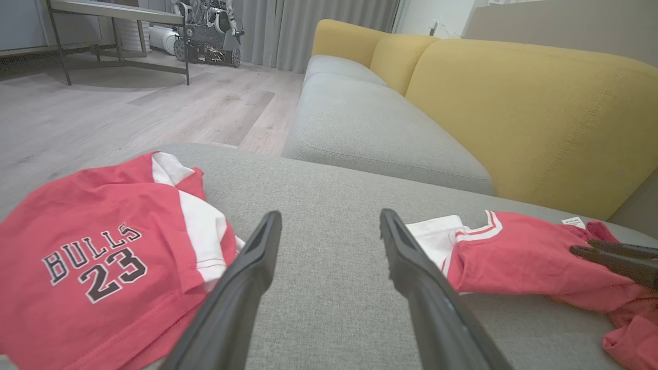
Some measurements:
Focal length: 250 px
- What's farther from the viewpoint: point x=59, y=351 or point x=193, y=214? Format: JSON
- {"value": "point x=193, y=214"}
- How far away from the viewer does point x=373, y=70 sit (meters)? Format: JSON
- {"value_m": 2.35}
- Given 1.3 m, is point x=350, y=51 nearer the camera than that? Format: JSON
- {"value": false}
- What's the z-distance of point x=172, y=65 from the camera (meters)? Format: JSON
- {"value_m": 2.41}
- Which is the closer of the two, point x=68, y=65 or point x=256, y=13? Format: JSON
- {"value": "point x=68, y=65"}
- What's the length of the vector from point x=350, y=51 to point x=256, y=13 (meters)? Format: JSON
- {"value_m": 1.44}
